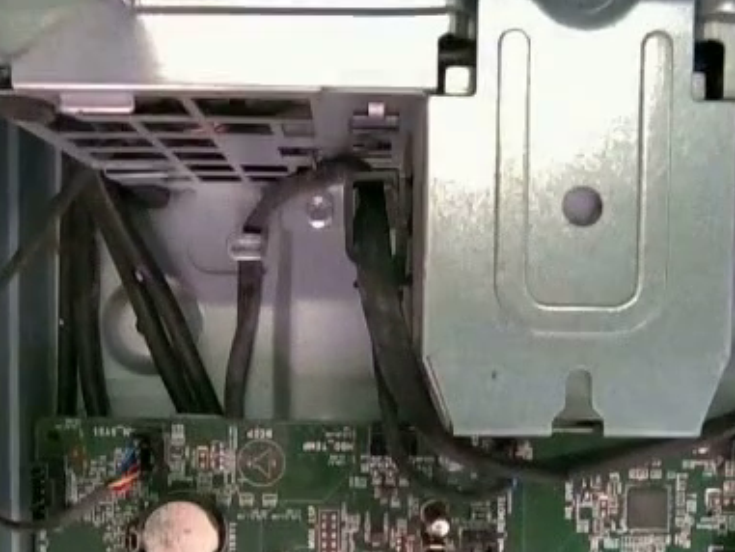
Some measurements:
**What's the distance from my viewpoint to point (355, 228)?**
13.8 cm or so.

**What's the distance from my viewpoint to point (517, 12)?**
12.2 cm or so.

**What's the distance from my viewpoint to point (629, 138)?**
12.1 cm or so.

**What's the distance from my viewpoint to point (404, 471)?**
19.5 cm or so.

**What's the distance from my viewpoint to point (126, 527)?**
19.5 cm or so.

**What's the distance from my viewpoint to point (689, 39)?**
12.2 cm or so.

